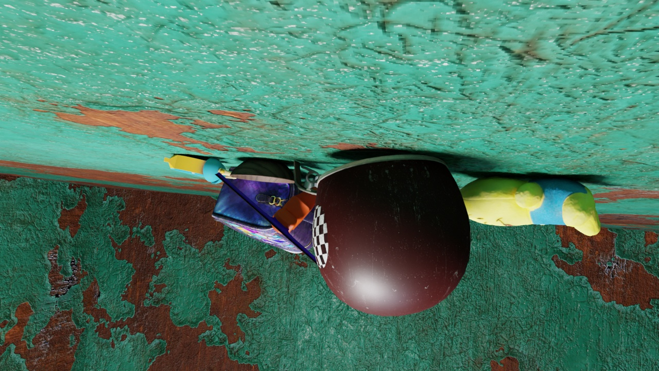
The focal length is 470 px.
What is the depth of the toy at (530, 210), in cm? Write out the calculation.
Opposite edges: (462, 195), (596, 210)
Real size ≈ 21.4 cm
Apparent size = √((596 - 462)² + (210 - 195)²) = 135 px
Distance from the camera = focal length × real size / apparent size = 470 × 21.4 / 135 = 74.5 cm
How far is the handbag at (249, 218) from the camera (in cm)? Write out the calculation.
Opposite edges: (213, 208), (312, 245)
Real size ≈ 22.8 cm
Apparent size = √((312 - 213)² + (245 - 208)²) = 106 px
Distance from the camera = focal length × real size / apparent size = 470 × 22.8 / 106 = 101.1 cm
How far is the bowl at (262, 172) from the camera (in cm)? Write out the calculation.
Opposite edges: (231, 170), (293, 177)
Real size ≈ 11.0 cm
Apparent size = √((293 - 231)² + (177 - 170)²) = 62 px
Distance from the camera = focal length × real size / apparent size = 470 × 11.0 / 62 = 83.4 cm
